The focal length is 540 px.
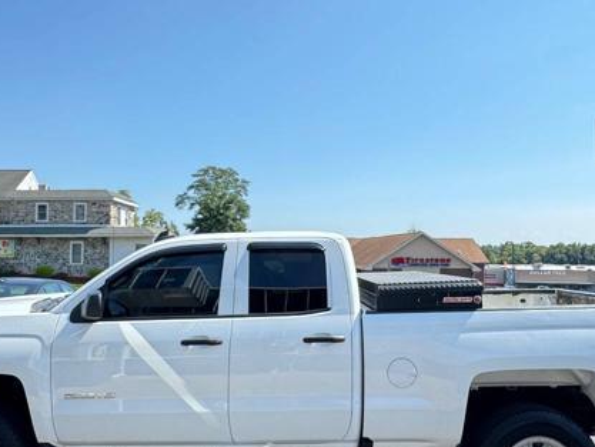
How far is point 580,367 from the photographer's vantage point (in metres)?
3.65

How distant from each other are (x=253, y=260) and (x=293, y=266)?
29cm

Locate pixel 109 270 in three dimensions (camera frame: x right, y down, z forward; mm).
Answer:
(-1317, 332, 3719)

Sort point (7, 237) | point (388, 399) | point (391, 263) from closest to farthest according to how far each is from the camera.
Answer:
point (388, 399), point (7, 237), point (391, 263)

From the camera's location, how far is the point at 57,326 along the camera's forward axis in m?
3.62

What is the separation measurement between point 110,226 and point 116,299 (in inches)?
1421

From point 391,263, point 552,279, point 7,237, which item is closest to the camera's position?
point 7,237

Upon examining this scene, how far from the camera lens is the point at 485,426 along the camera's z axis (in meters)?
3.73

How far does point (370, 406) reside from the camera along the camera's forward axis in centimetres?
357

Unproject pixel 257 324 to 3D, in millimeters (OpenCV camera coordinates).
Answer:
(-272, 687, 3626)

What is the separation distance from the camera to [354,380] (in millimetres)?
3566

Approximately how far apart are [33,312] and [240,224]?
184ft

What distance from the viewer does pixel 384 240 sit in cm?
5060

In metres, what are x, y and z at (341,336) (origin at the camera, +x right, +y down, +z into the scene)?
(0.29, 0.75, 3.59)

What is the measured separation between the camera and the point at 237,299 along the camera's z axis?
3.73 meters

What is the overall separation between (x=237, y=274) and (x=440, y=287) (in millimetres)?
1398

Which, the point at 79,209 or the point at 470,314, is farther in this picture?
the point at 79,209

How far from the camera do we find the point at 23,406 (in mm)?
3763

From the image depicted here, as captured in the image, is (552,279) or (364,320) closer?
(364,320)

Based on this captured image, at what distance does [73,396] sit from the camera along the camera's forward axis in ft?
11.6

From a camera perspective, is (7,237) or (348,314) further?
(7,237)

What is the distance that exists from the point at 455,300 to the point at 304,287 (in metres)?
1.03

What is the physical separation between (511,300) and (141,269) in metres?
3.54
